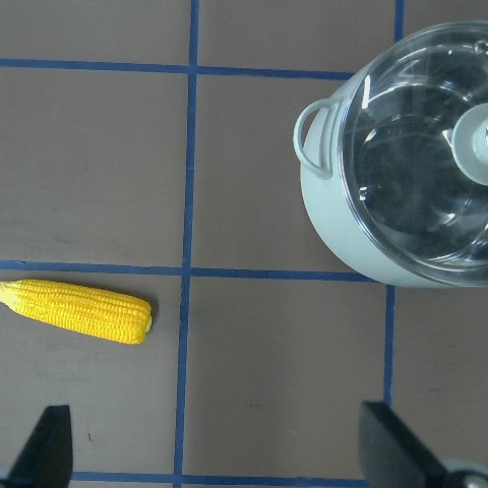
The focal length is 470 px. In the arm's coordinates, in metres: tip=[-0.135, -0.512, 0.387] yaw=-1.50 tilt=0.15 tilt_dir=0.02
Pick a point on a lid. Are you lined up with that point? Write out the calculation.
Lid: pixel (419, 160)
Where the gripper would land: (183, 309)
Error right in the image ≈ 0.253 m
Error up in the image ≈ 0.161 m
Image right, in the arm's axes = (cos(yaw), sin(yaw)) = (cos(-1.50), sin(-1.50)) = (0.071, -0.997)
Image up, in the arm's axes = (-sin(yaw), cos(yaw)) = (0.997, 0.071)
Move = error right · image right + error up · image up = 0.253 · (0.071, -0.997) + 0.161 · (0.997, 0.071) = (0.178, -0.241) m
Goal = tip + move = (-0.135, -0.512) + (0.178, -0.241) = (0.043, -0.753) m
Distance to move = √(0.178² + (-0.241)²) = 0.300 m
Lined up (within 0.02 m)? 0.300 ≥ 0.02, so no
